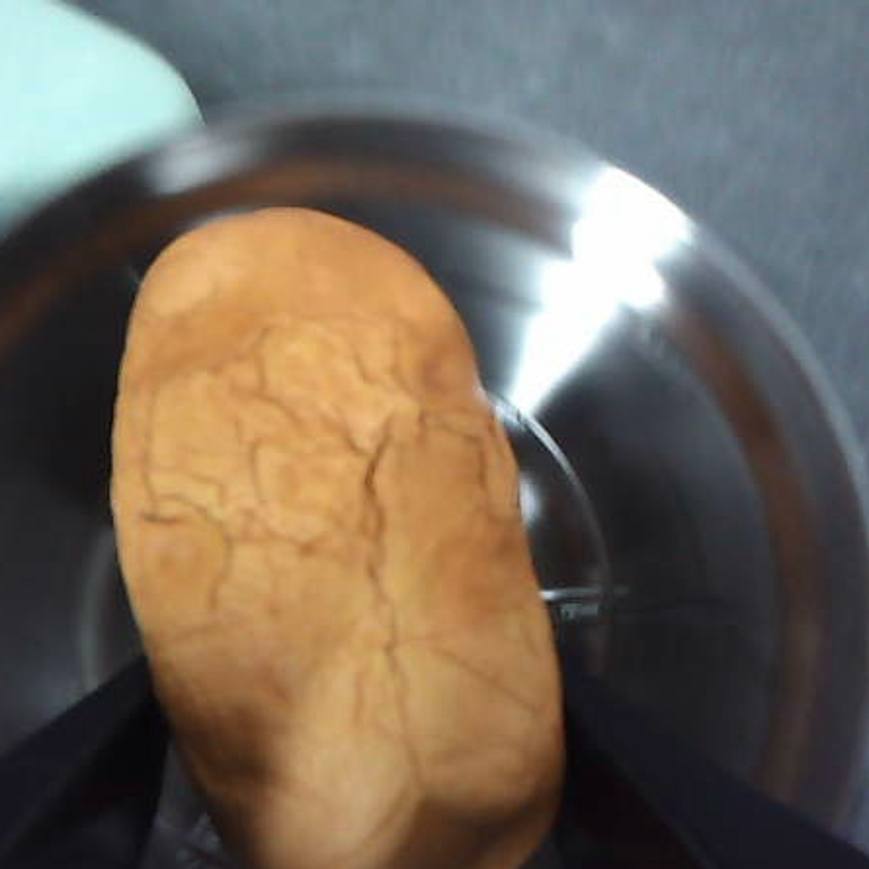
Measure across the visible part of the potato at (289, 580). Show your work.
Physical size ≈ 4.7 cm
Edges: (136, 613), (524, 530)
Apparent size = √((524 - 136)² + (613 - 530)²) = 397 px
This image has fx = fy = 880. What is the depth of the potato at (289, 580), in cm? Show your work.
Distance = focal length · physical size / apparent size = 880 · 4.7 / 397 = 10.4 cm
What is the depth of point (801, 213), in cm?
30.5
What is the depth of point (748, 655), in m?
0.141
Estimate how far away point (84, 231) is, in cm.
15.3
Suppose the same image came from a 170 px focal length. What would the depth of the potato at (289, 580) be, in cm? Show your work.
Distance = focal length · physical size / apparent size = 170 · 4.7 / 397 = 2.0 cm
